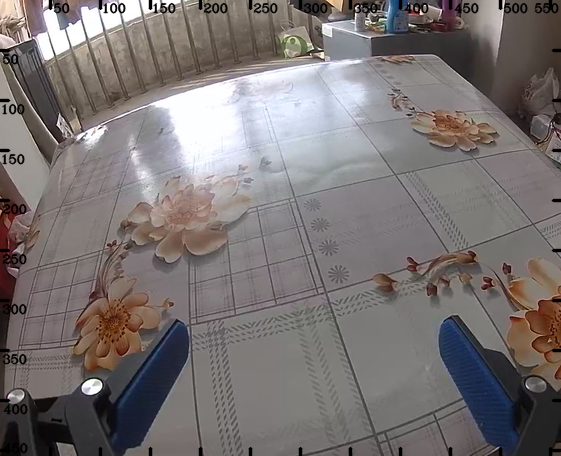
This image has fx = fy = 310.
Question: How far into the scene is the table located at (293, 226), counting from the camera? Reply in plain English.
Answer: In camera coordinates, the table located at (293, 226) has a depth of 0.253 metres.

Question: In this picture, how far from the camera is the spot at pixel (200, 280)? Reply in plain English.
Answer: Measured from the camera, the spot at pixel (200, 280) is 0.230 metres away.

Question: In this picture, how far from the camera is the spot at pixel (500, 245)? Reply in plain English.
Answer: The camera depth at the spot at pixel (500, 245) is 0.203 metres.

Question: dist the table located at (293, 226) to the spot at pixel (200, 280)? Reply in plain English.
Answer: A string stretched from the table located at (293, 226) to the spot at pixel (200, 280) would measure 0.086 metres.

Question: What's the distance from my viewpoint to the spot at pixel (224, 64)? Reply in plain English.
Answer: Relative to the camera, the spot at pixel (224, 64) sits at a depth of 2.130 metres.

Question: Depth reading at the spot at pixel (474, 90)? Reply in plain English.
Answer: The camera's distance to the spot at pixel (474, 90) comes out to 0.402 metres.

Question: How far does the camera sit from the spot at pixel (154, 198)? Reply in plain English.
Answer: The camera's distance to the spot at pixel (154, 198) comes out to 0.312 metres.

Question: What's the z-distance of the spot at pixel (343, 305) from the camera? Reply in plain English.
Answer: From the lens, the spot at pixel (343, 305) is about 0.197 metres away.

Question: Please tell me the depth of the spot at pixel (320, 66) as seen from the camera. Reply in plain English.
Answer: The z-distance from the camera to the spot at pixel (320, 66) is 0.494 metres.

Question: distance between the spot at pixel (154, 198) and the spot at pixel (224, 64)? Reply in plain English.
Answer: From the spot at pixel (154, 198) to the spot at pixel (224, 64) it is 2.205 metres.

